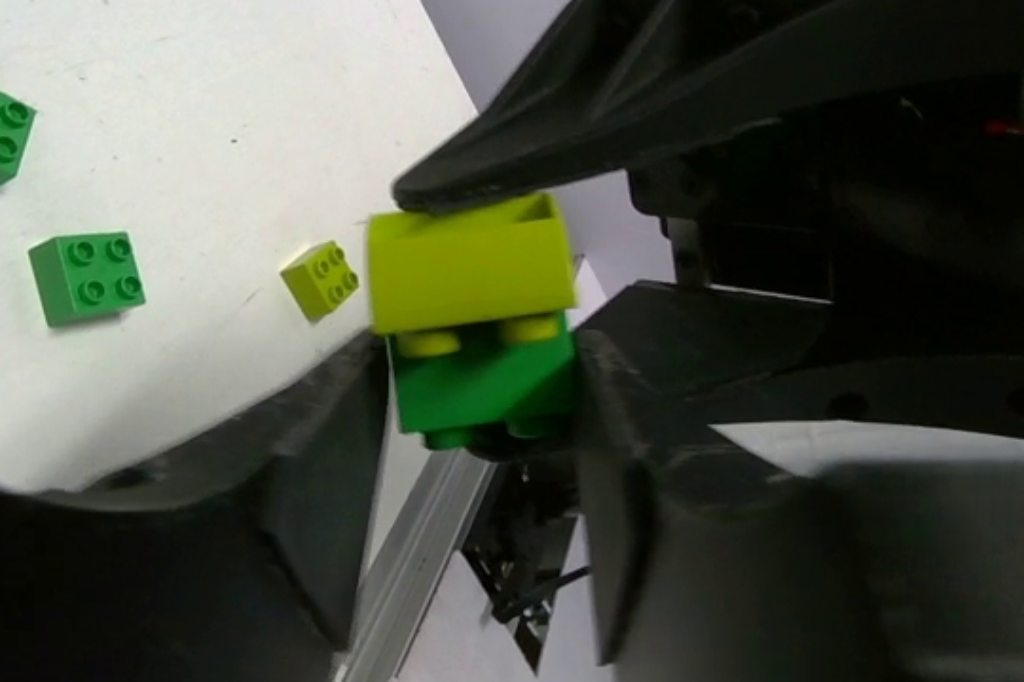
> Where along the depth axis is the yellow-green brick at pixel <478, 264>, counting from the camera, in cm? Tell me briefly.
Looking through the camera, the yellow-green brick at pixel <478, 264> is about 11.7 cm away.
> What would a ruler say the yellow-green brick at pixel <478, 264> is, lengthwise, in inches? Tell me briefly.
Judging from the image, the yellow-green brick at pixel <478, 264> is about 1.3 in long.
